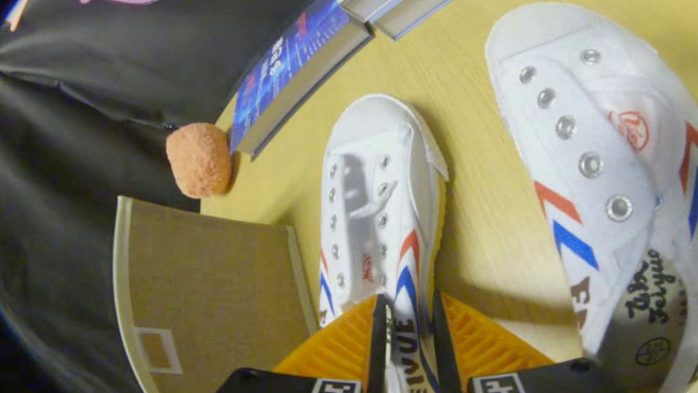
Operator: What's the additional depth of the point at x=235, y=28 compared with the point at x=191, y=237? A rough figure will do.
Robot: 37 cm
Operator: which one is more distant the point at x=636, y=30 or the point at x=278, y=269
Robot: the point at x=278, y=269
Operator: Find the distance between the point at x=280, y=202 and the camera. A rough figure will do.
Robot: 34 cm
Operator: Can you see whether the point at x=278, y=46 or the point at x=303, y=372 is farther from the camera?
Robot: the point at x=278, y=46
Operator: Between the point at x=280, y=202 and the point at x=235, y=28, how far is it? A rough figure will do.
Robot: 57 cm
